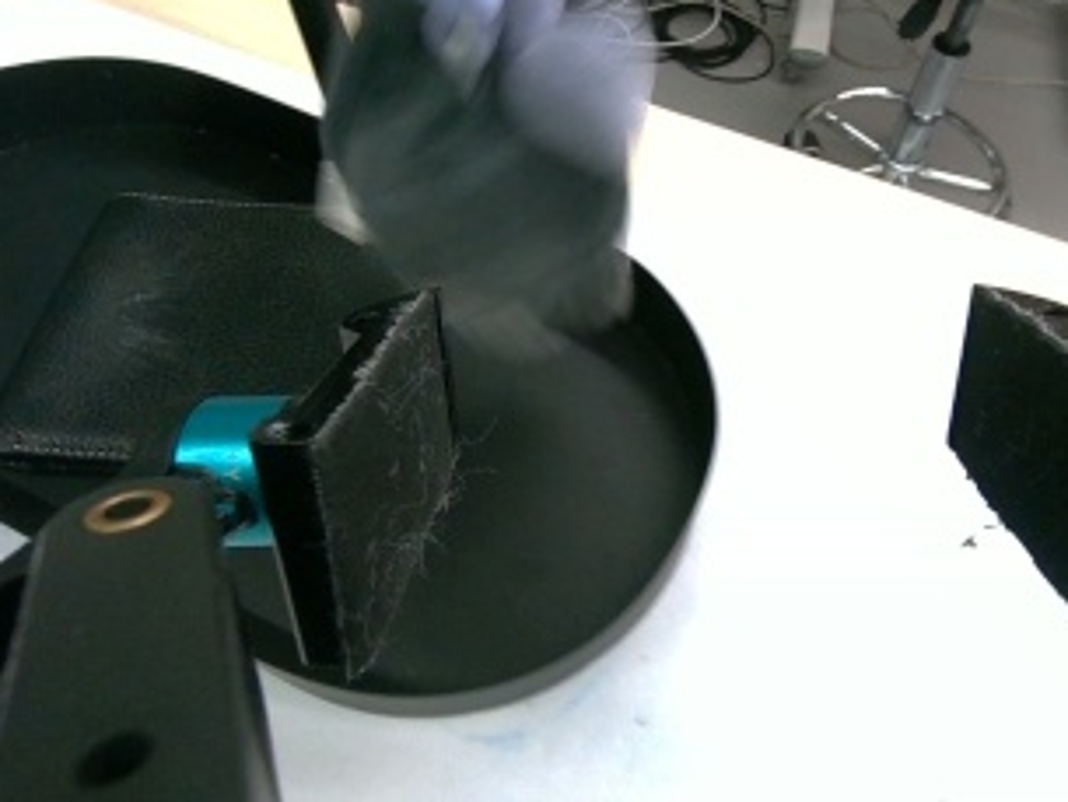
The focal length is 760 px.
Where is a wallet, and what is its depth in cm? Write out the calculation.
Position in the image: (215, 285)
Edge pixels: (41, 471), (295, 205)
Size in the image = sqrt((295 - 41)^2 + (471 - 205)^2) = 368 px
Physical size ≈ 10.7 cm
Depth = focal length * physical size / size in the image = 760 * 10.7 / 368 = 22.1 cm
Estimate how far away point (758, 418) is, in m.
0.250
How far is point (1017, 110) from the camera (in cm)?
143.1
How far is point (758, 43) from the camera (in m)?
1.463
